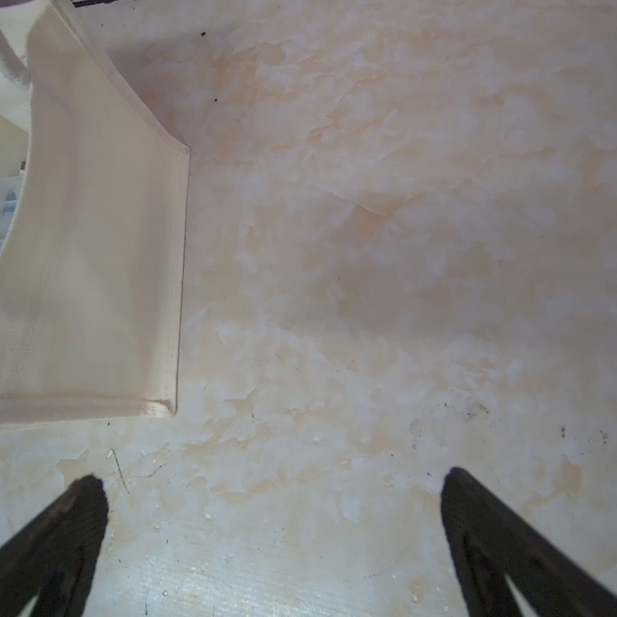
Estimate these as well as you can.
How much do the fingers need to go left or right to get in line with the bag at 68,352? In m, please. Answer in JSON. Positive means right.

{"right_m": -0.124}

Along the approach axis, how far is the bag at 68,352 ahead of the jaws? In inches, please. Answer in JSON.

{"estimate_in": 4.2}

